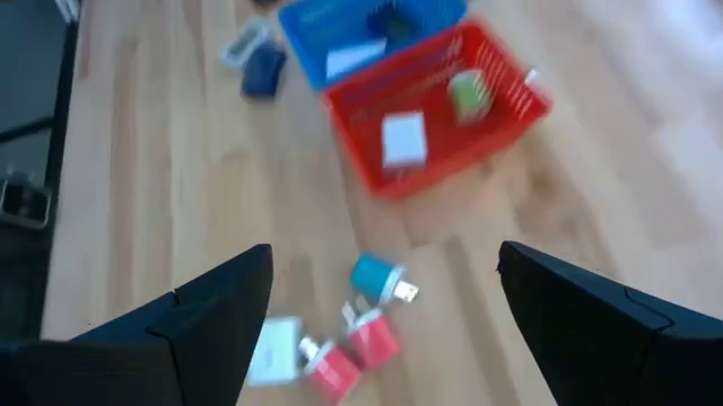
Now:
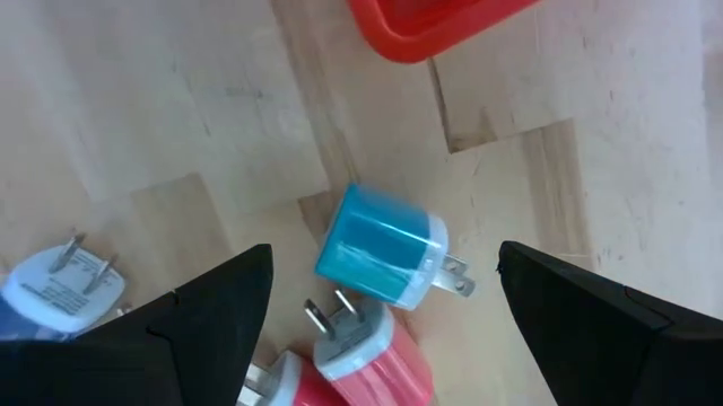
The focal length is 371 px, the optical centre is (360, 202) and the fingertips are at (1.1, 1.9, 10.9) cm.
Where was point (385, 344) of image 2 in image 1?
[376, 315]
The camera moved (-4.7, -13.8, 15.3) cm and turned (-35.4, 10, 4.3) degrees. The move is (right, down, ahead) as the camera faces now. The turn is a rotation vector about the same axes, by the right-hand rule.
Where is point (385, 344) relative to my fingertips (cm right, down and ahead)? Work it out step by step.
In image 1: (376, 315)
Lens distortion: small
Without the rotation = (376, 315) rotated by (35.4, -10, -4.3) degrees = (308, 79)
Shift in y = 79 - 344 = -265 px
Pixels from centre = 79 - 202 = -123 px
Depth = (focal length * move down - pixels from centre * move ahead) / shift = (371 * (-13.8) - (-123) * 15.3) / (-265) = (-5119.8 - (-1881.9)) / (-265) = -3237.9 / (-265) = 12.2 cm
Right of the camera = (x - centre x) * depth / focal length = (385 - 360) * 12.2 / 371 = 0.8 cm
Down from the camera = (y - centre y) * depth / focal length = (344 - 202) * 12.2 / 371 = 4.7 cm
Offset = (right, down, depth) - fingertips = (0.8, 4.7, 12.2) - (1.1, 1.9, 10.9) = (-0.3, 2.8, 1.3) cm
Is that point where the fingertips would close? no
